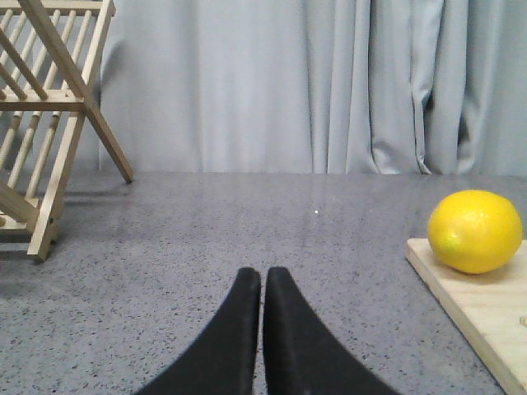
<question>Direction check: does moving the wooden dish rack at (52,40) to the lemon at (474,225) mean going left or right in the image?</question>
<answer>right</answer>
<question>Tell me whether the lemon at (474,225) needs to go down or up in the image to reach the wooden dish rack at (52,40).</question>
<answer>up</answer>
